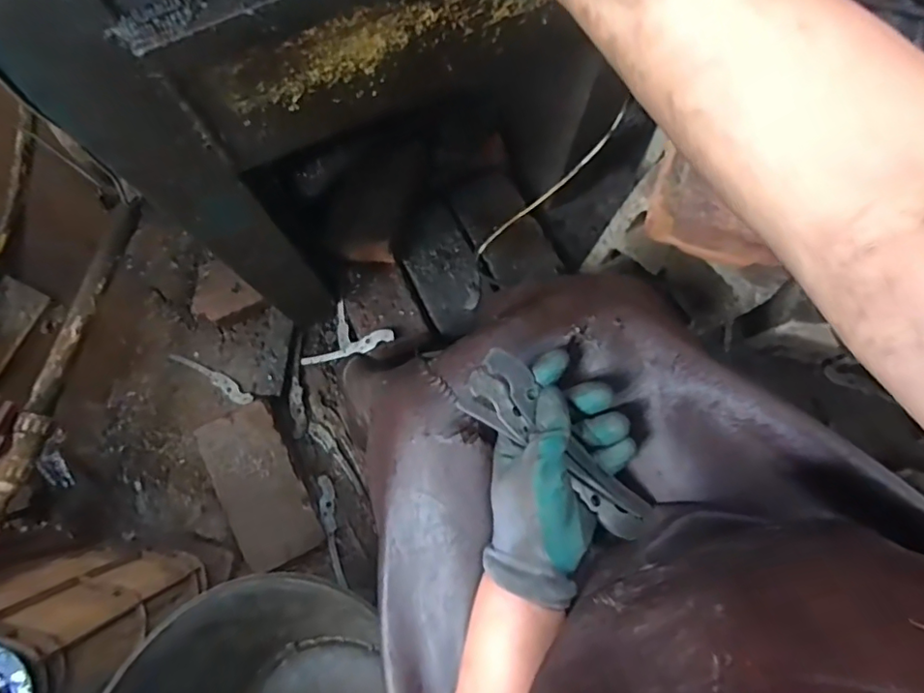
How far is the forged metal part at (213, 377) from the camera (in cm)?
93.1
